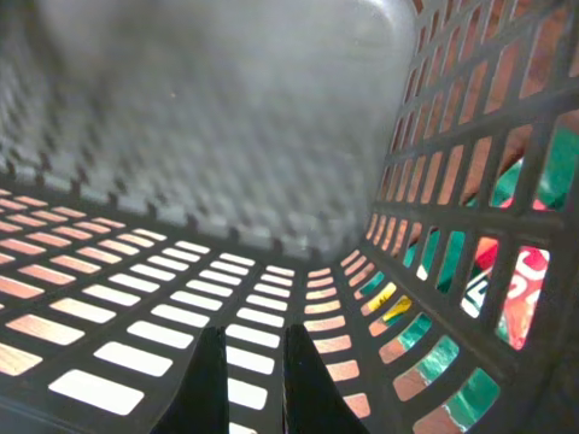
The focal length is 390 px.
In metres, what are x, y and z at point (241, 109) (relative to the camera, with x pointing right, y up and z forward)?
(-0.039, 0.088, 0.317)

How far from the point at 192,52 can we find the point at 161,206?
0.132 m

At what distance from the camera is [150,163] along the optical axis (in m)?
0.326

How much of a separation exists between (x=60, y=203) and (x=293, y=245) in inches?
7.98

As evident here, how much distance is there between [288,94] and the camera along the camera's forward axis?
0.313 m

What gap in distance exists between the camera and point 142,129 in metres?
0.325

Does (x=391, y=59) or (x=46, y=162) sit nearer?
(x=391, y=59)

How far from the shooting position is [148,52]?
0.322 m

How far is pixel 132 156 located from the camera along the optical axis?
0.327 meters

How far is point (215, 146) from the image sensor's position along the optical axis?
32.0 centimetres

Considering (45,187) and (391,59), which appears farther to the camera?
(45,187)

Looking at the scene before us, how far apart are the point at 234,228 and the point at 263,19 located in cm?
17.0

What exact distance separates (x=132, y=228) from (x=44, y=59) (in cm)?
17.6

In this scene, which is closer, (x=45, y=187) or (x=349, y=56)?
(x=349, y=56)

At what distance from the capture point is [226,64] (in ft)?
1.039

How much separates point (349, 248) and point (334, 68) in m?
0.142

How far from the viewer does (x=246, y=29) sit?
0.314 m

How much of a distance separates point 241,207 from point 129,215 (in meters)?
0.096

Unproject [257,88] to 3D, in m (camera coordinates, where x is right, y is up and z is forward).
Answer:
(-0.026, 0.104, 0.315)

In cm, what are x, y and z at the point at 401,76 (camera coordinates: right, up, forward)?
(8.5, 10.7, 30.4)

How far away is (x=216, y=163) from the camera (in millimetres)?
321
